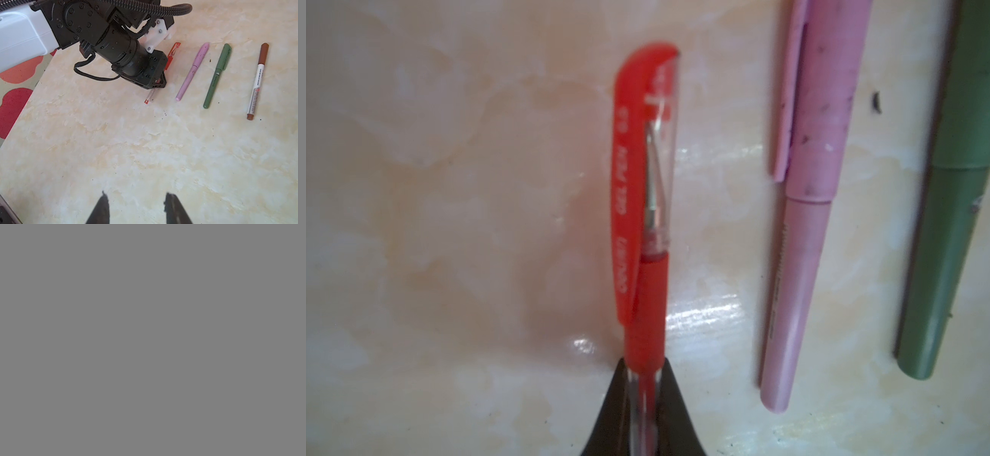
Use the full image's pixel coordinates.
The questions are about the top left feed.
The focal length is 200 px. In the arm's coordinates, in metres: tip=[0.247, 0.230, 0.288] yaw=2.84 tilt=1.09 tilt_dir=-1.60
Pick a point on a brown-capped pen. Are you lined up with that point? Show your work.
Brown-capped pen: at (256, 81)
Where the gripper would land if lowered straight down: (216, 215)
Offset right in the picture ≈ 0.112 m
Offset up in the picture ≈ 0.191 m
Picture right, in the arm's axes = (cos(yaw), sin(yaw)) = (cos(2.84), sin(2.84)) = (-0.955, 0.297)
Picture up, in the arm's axes = (-sin(yaw), cos(yaw)) = (-0.297, -0.955)
Move = offset right * picture right + offset up * picture up = 0.112 * (-0.955, 0.297) + 0.191 * (-0.297, -0.955) = (-0.164, -0.149) m
New position = tip + move = (0.247, 0.230) + (-0.164, -0.149) = (0.083, 0.081) m
Distance to move = sqrt((-0.164)^2 + (-0.149)^2) = 0.222 m
Lined up (within 0.02 m)? 0.222 >= 0.02, so no
